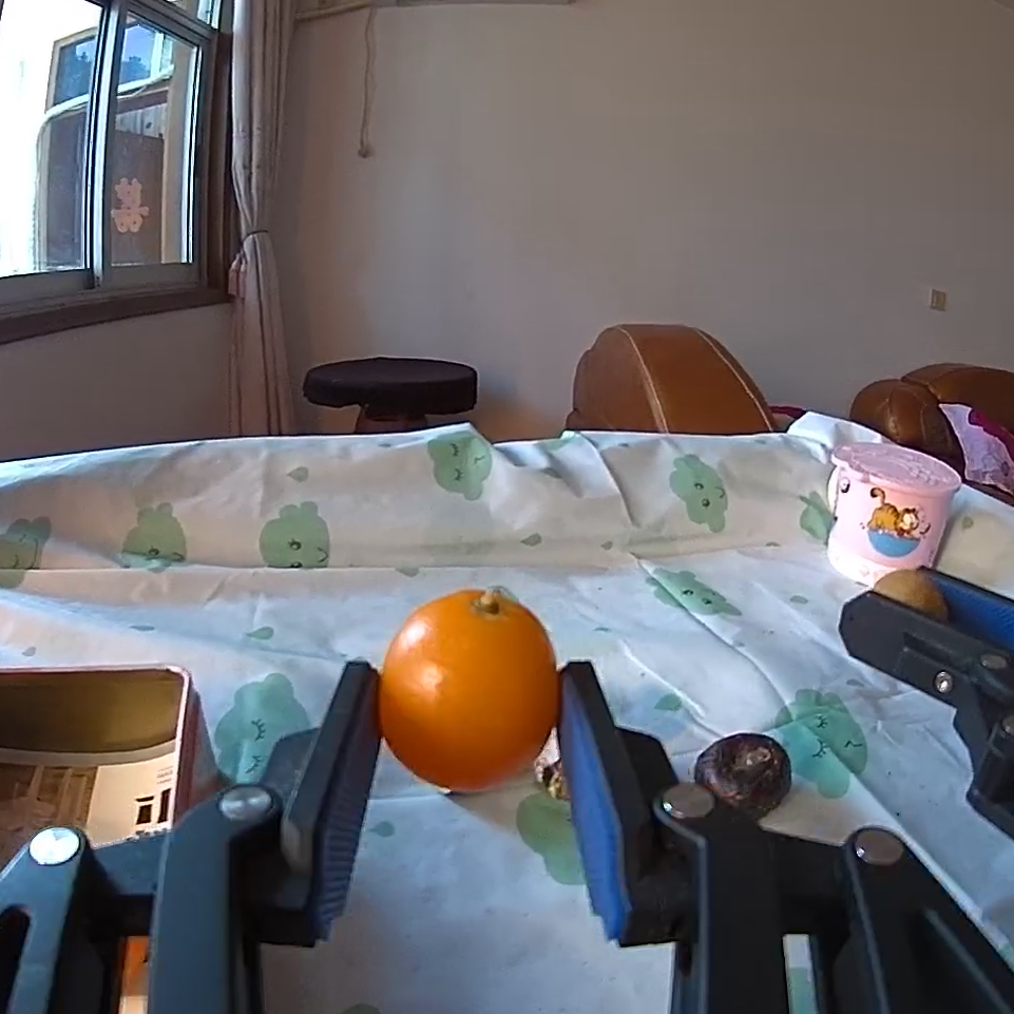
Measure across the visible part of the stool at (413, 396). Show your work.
Real size ≈ 57.5 cm
Edges: (303, 396), (477, 396)
Size in pixels = 477 - 303 = 174 px
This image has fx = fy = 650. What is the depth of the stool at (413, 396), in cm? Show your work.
Depth = focal length · real size / size in pixels = 650 · 57.5 / 174 = 214.8 cm
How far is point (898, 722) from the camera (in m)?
0.248
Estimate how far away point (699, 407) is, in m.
1.289
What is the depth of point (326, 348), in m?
2.517
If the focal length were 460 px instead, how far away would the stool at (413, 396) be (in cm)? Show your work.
Depth = focal length · real size / size in pixels = 460 · 57.5 / 174 = 152.0 cm
